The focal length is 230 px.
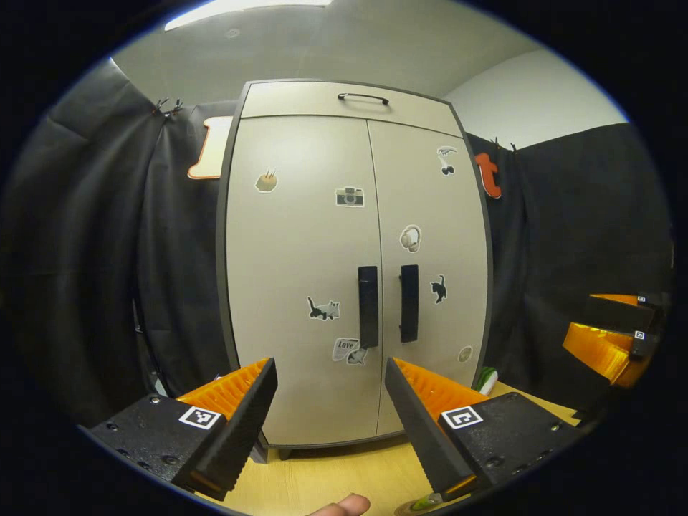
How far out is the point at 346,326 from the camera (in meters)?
0.353

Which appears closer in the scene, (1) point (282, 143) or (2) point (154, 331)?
(1) point (282, 143)

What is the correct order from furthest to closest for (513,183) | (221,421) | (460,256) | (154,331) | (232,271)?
1. (513,183)
2. (154,331)
3. (460,256)
4. (232,271)
5. (221,421)

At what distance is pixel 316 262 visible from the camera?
34.8 cm

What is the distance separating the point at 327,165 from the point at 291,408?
497 millimetres

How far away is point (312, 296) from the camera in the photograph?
34.5 cm

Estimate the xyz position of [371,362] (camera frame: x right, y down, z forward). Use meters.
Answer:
(0.050, 0.206, 0.360)

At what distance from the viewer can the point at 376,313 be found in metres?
0.330

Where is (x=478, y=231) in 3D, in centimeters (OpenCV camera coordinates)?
(27.4, -6.2, 40.7)

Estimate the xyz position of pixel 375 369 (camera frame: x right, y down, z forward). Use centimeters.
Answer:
(5.8, 22.4, 36.1)

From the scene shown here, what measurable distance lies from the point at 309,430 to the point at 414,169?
2.023ft

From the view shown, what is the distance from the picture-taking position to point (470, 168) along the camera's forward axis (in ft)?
1.357

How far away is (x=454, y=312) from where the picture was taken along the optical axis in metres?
0.392

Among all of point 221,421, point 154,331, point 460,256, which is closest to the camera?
point 221,421

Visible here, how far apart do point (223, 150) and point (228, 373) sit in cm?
86.5

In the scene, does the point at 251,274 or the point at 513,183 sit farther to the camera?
the point at 513,183

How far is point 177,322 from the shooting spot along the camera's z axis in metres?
0.575

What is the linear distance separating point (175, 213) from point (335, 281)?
0.617 metres

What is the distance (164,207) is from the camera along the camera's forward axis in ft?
1.865

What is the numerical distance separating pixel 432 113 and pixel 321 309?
1.781 feet

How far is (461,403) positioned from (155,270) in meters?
0.808

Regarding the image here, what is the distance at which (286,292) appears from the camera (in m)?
0.338

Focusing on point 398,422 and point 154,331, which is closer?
point 398,422
